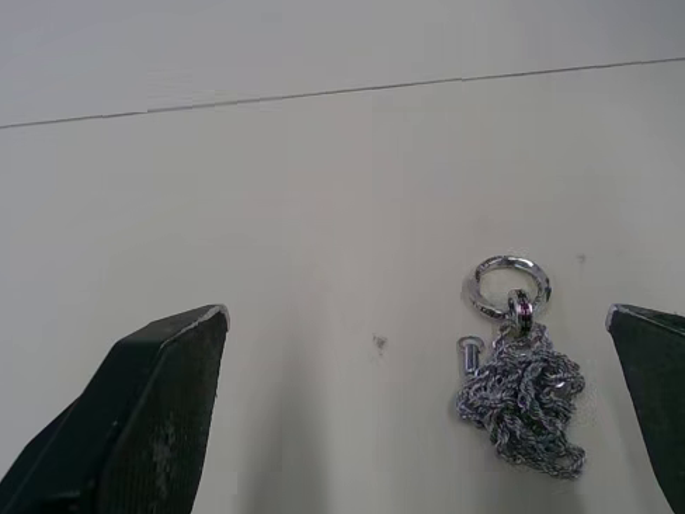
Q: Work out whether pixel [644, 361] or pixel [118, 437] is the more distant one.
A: Pixel [644, 361] is further away.
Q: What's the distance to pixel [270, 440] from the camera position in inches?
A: About 5.0 inches.
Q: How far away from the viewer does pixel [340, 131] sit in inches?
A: I'd say 7.3 inches.
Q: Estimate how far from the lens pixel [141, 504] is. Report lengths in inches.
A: Roughly 2.5 inches from the viewpoint.
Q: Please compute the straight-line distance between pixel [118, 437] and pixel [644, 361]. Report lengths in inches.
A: The distance is about 3.0 inches.
